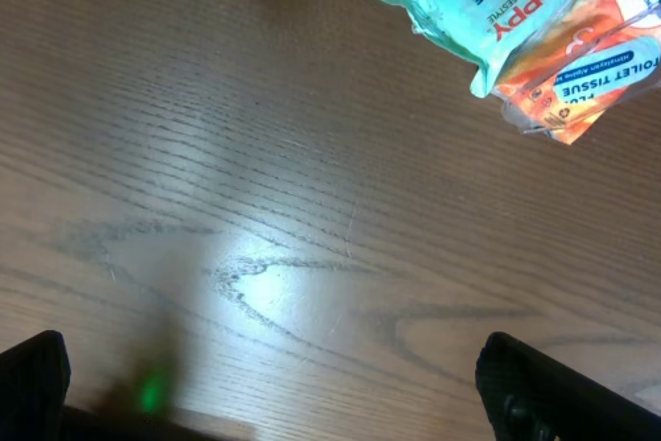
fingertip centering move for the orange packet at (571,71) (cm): 13.3 right and 4.2 up
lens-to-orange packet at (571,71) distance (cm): 18.8
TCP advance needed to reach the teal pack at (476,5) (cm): 11.9
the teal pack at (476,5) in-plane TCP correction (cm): 8.3 right and 6.8 up
